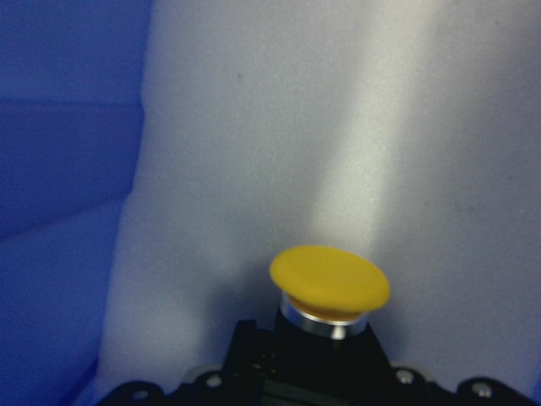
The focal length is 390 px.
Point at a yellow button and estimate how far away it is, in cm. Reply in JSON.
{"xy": [330, 282], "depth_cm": 13.0}
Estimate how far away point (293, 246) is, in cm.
15.2
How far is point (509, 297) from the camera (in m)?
0.150
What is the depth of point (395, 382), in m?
0.110
